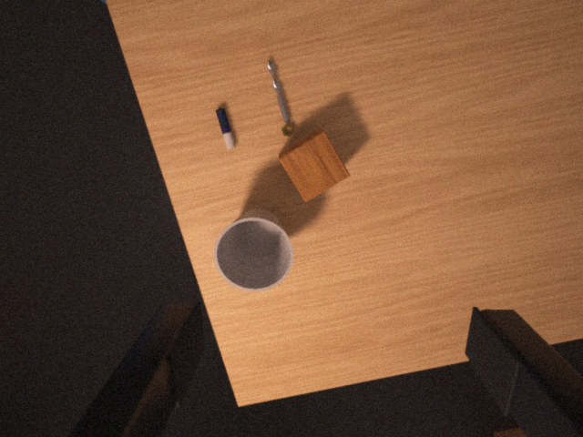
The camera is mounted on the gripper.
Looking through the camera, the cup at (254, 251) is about forty-four centimetres away.
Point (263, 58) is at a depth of thirty-nine centimetres.
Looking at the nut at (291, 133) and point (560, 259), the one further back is point (560, 259).
